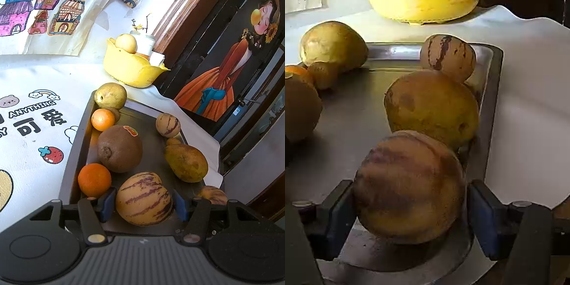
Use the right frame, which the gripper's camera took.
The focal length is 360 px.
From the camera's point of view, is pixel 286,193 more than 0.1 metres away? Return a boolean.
True
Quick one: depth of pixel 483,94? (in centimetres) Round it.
28 centimetres.
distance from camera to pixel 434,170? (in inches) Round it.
5 inches.
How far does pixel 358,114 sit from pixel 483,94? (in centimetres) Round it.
10 centimetres.
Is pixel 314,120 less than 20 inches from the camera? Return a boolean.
True
